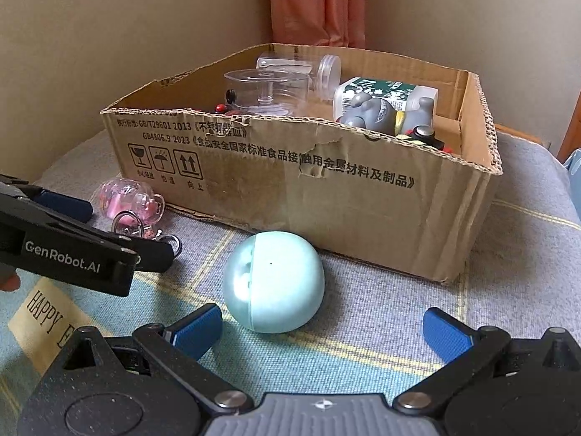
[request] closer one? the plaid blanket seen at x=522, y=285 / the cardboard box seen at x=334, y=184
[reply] the cardboard box
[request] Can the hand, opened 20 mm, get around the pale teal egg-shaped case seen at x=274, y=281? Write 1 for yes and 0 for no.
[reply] 0
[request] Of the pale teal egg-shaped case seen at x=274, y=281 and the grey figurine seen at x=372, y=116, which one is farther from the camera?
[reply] the grey figurine
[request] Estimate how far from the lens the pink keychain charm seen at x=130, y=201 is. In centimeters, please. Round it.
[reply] approx. 19 cm
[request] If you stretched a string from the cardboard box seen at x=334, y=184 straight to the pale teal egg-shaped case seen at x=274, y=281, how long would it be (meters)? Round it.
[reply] approx. 0.05 m
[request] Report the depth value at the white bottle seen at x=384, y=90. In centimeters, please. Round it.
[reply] approx. 23 cm
